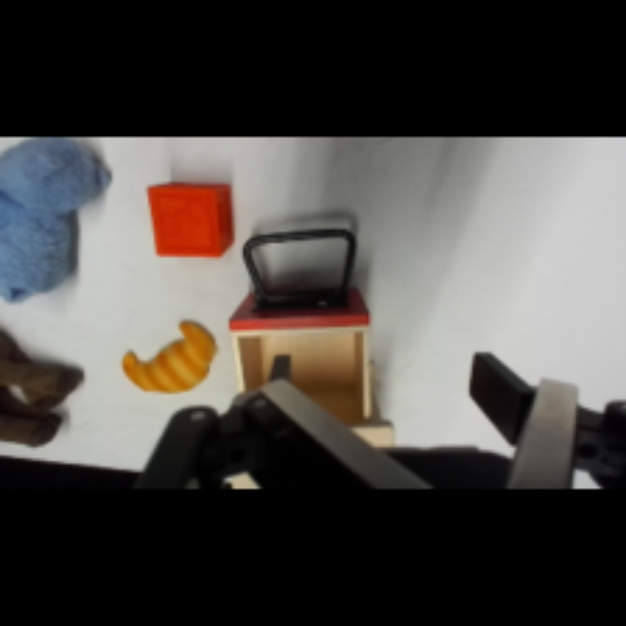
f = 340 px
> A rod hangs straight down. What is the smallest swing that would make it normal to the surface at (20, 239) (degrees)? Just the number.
35
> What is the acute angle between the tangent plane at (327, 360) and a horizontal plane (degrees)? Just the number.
2
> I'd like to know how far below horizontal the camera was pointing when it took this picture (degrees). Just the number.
67
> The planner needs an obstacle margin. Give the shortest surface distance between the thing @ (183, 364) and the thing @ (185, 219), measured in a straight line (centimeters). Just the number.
9.1
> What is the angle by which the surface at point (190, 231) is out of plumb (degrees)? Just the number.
87
